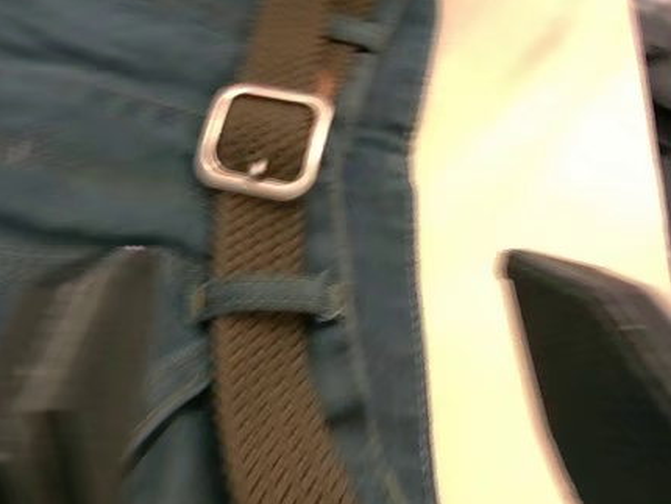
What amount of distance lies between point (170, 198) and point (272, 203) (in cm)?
3.4

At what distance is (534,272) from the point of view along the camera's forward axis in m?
0.09

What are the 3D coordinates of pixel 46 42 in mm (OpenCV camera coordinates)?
(-109, -79, 222)

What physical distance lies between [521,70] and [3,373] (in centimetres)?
32.9

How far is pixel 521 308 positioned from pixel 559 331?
0.01 meters

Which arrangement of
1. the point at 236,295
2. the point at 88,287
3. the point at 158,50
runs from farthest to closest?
the point at 158,50, the point at 236,295, the point at 88,287

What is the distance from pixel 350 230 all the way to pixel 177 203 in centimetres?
6.2

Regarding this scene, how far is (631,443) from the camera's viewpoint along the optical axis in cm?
6.9

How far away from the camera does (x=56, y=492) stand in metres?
0.06

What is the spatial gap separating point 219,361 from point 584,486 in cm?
11.5

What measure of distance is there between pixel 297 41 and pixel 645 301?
19.7cm

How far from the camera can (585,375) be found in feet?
0.25

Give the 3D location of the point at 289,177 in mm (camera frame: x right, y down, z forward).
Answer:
(-16, -25, 206)

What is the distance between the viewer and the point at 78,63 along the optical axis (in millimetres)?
222

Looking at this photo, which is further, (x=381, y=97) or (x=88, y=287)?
(x=381, y=97)

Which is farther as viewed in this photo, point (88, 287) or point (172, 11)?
point (172, 11)

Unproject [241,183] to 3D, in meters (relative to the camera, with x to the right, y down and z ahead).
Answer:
(-0.032, -0.023, 0.201)

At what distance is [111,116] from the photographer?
8.32 inches

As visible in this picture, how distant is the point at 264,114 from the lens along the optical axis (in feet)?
0.71

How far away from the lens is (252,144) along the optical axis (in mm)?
208

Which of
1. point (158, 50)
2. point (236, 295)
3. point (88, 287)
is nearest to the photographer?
point (88, 287)

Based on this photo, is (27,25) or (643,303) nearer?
(643,303)

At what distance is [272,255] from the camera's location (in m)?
0.20
